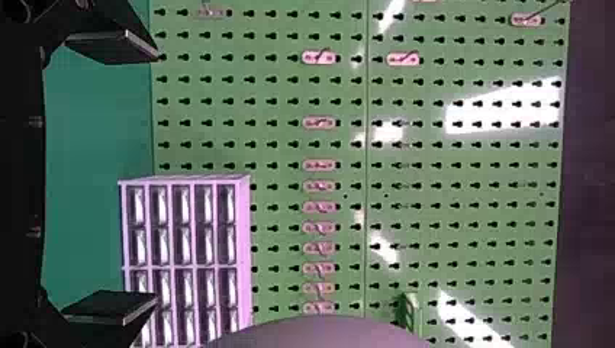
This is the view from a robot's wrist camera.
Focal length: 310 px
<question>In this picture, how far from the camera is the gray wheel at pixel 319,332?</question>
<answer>about 162 mm</answer>
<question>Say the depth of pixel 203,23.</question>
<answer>about 709 mm</answer>
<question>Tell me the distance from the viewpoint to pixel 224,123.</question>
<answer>about 758 mm</answer>
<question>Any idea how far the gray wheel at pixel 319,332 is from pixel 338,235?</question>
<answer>about 605 mm</answer>
